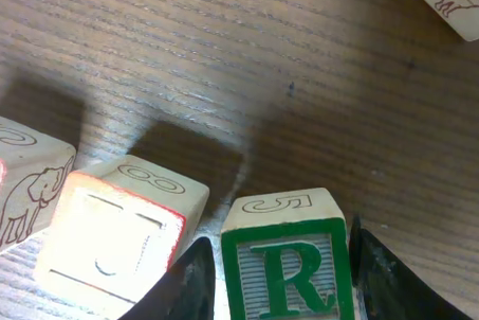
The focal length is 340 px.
Question: If I tell you to grab whichever is farther left in the image, which do you take, the cube at (129, 210) or the block at (284, 231)?
Answer: The cube.

Question: In the image, which direction should the block at (284, 231) be nudged to increase its distance from the cube at (129, 210), right or left?
Answer: Right.

